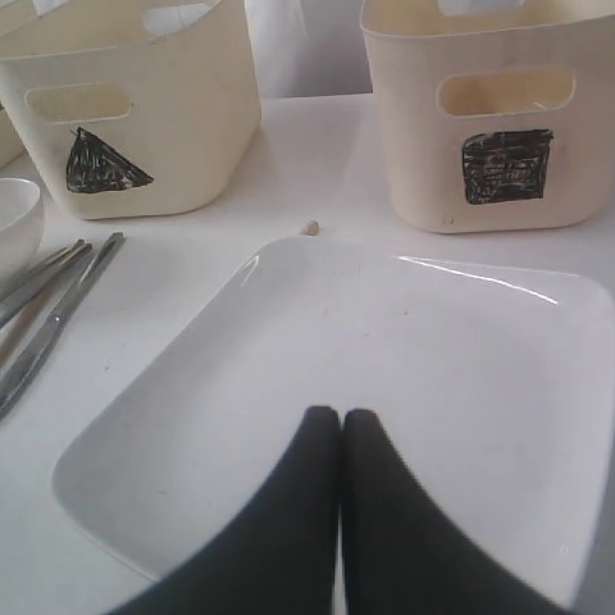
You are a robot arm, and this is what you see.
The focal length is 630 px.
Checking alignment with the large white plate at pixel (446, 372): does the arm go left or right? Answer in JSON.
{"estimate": "right"}
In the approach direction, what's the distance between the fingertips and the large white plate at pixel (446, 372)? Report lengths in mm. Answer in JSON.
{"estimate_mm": 198}
